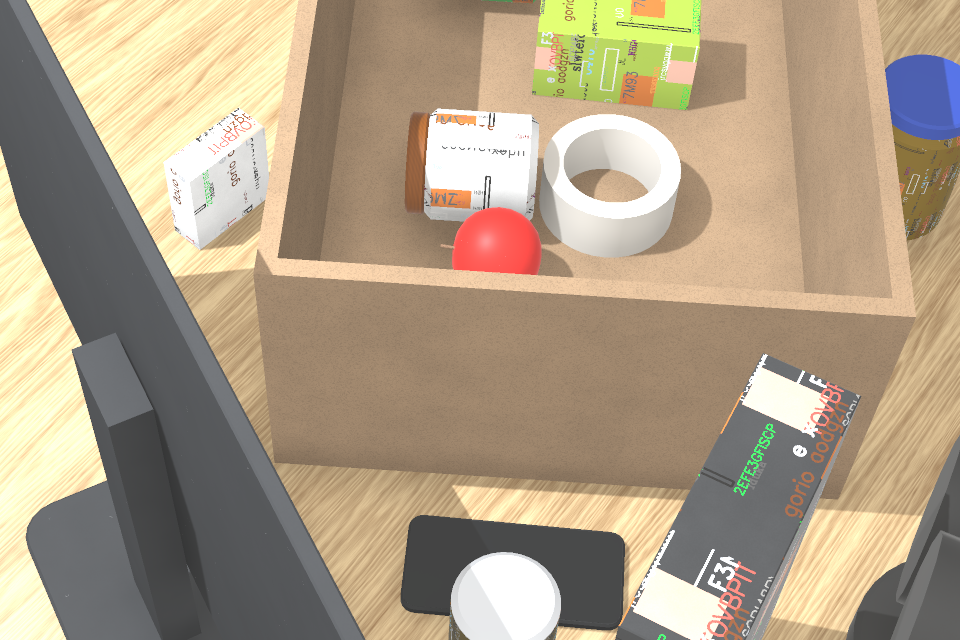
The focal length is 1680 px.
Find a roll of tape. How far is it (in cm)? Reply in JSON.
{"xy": [620, 154], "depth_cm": 134.0}
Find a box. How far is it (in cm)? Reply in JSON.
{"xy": [218, 178], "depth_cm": 125.6}
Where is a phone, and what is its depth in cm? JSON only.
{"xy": [558, 549], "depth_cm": 114.6}
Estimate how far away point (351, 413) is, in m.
1.13
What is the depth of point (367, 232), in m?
1.31
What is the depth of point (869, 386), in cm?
107.2
